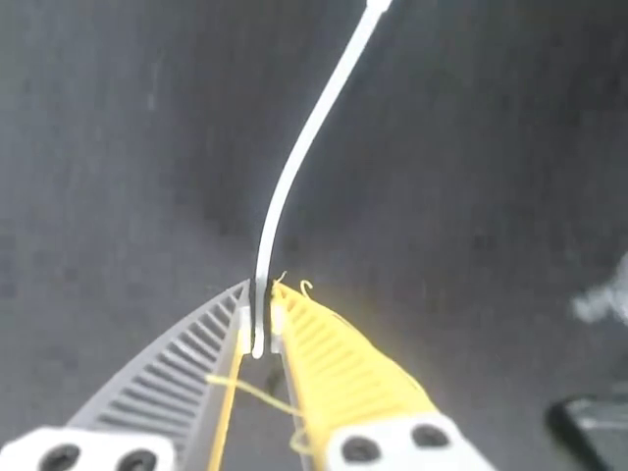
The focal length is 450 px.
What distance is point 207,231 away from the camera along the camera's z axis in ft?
0.419

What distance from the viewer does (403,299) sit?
14.0 cm

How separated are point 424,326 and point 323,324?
49 millimetres

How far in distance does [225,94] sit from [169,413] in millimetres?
74

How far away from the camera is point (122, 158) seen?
0.388 feet

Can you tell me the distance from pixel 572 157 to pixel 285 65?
0.265 feet

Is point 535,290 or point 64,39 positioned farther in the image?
point 535,290

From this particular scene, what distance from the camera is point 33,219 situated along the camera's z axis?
0.410 ft

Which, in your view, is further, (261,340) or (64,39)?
(261,340)

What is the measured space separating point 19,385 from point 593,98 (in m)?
0.197

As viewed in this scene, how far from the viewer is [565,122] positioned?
11.7cm

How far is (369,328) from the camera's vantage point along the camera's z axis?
0.144 metres

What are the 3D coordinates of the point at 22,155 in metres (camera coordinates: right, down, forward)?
(-0.074, -0.020, 0.117)

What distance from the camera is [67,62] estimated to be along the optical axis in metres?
0.108

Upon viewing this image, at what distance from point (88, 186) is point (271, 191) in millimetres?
49

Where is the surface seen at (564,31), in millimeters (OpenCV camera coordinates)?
(63, -48, 107)

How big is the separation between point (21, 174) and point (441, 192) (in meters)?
0.114

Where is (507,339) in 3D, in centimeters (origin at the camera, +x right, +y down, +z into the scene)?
(6.7, 3.6, 14.8)

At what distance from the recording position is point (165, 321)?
141mm

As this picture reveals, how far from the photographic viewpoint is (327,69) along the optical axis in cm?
11.0
